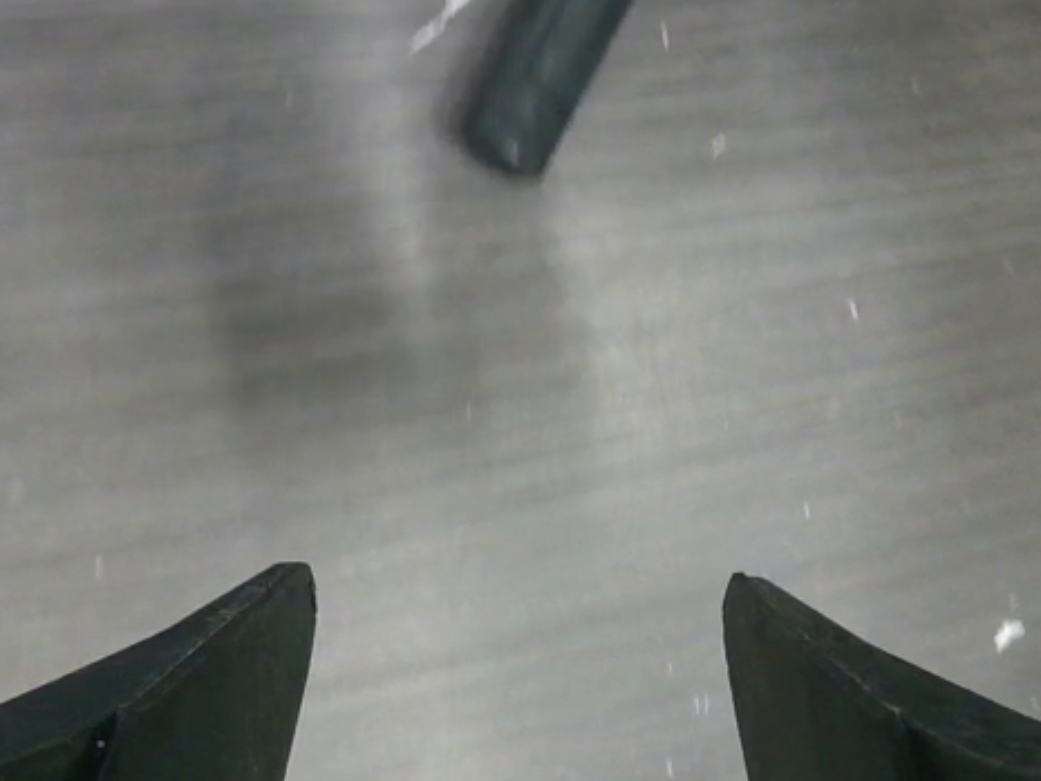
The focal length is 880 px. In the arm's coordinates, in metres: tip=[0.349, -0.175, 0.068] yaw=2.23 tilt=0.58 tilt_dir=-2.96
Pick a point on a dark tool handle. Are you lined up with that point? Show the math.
Dark tool handle: pixel (565, 23)
Going straight down, the gripper lands at: (448, 478)
Error right in the image ≈ 0.019 m
Error up in the image ≈ 0.092 m
Image right, in the arm's axes = (cos(yaw), sin(yaw)) = (cos(2.23), sin(2.23)) = (-0.612, 0.790)
Image up, in the arm's axes = (-sin(yaw), cos(yaw)) = (-0.790, -0.612)
Move = error right × image right + error up × image up = 0.019 × (-0.612, 0.790) + 0.092 × (-0.790, -0.612) = (-0.084, -0.041) m
Target = tip + move = (0.349, -0.175) + (-0.084, -0.041) = (0.265, -0.216) m
Length of the move = √((-0.084)² + (-0.041)²) = 0.093 m
Lined up (within 0.02 m)? 0.093 ≥ 0.02, so no
